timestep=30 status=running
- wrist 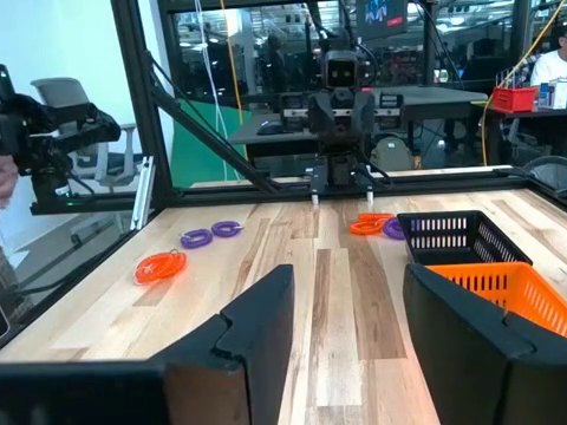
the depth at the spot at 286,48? 12.3 feet
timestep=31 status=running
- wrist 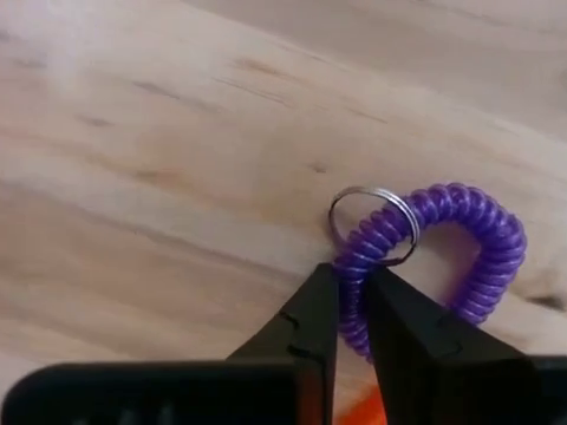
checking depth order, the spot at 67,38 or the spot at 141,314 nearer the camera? The spot at 67,38
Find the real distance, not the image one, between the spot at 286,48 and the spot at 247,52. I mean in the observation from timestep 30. 1.3 feet
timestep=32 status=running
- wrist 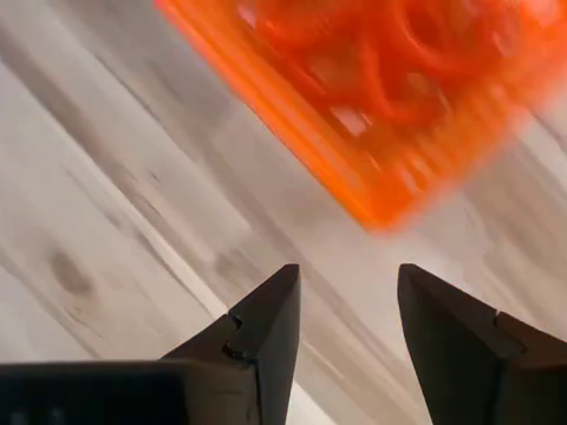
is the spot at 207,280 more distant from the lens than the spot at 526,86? Yes
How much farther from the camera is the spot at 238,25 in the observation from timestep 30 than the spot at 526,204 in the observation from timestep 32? 12.0 feet
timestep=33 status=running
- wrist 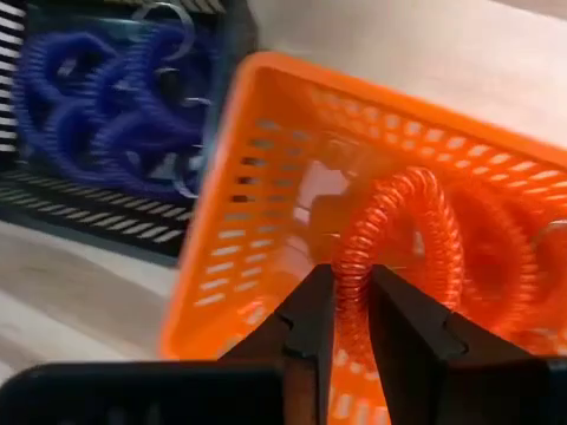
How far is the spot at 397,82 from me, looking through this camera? 0.5 feet
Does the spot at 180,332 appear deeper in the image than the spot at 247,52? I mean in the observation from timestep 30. No
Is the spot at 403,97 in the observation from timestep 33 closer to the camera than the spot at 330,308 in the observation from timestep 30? Yes
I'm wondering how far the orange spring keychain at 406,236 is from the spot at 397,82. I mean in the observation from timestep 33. 0.2 feet
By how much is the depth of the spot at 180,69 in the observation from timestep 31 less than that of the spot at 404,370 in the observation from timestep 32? 0.3 feet
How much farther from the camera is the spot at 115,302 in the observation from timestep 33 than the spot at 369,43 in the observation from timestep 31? 0.4 feet
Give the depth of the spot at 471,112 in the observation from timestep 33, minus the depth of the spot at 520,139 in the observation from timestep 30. -7.6 feet
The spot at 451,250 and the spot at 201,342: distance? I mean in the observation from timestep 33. 0.3 feet
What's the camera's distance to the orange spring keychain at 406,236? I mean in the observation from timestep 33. 0.5 feet
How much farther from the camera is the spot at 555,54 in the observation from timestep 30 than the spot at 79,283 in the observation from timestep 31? 7.0 feet
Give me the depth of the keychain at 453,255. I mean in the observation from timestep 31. 0.4 feet
